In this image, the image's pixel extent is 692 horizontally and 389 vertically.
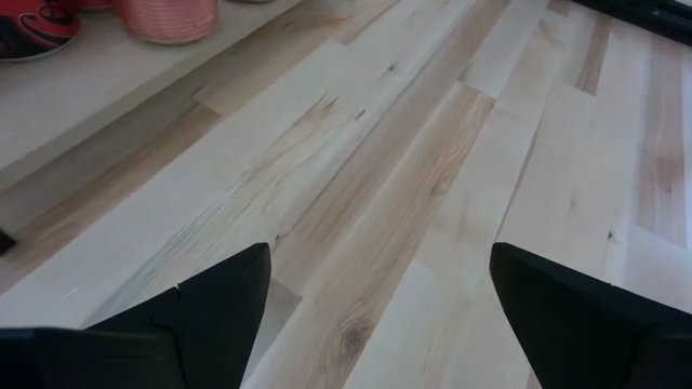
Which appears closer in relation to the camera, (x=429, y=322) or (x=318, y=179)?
(x=429, y=322)

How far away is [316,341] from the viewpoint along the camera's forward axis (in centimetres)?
19.4

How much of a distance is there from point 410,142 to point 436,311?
137 mm

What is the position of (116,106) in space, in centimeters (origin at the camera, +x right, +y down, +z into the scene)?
(-14.0, -5.4, 20.8)

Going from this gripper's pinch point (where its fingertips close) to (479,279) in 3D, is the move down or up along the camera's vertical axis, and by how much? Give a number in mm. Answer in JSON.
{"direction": "down", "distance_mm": 35}

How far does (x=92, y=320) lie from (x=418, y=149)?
240 millimetres

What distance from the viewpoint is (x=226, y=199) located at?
232mm

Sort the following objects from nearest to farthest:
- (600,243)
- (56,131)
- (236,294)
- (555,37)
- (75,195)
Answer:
(236,294) < (56,131) < (75,195) < (600,243) < (555,37)

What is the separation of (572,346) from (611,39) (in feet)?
1.706

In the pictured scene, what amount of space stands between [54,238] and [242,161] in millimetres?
118

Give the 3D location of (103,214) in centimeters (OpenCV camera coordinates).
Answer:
(-15.1, 1.1, 21.3)

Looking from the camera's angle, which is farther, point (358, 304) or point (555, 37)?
point (555, 37)

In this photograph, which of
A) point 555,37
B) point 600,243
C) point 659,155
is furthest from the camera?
point 555,37

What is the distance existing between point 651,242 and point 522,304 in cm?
26.2

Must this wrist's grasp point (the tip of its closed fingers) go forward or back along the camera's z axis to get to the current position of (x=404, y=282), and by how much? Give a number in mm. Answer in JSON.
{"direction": "forward", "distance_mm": 111}

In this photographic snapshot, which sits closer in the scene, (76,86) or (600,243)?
(76,86)

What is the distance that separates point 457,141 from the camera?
29.7 cm

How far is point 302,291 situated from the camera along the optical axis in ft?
0.680

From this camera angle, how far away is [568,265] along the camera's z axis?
0.809ft

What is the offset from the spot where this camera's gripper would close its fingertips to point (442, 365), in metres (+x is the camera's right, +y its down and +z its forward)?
(0.042, 0.076, 0.087)

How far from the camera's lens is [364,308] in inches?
8.18

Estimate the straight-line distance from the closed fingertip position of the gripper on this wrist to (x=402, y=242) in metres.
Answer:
0.129

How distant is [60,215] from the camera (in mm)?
208

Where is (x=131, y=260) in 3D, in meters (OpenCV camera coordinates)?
(-0.126, 0.037, 0.201)

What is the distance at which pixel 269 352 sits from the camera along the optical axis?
187mm

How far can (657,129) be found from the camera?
351mm

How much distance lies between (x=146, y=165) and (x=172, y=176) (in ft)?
0.065
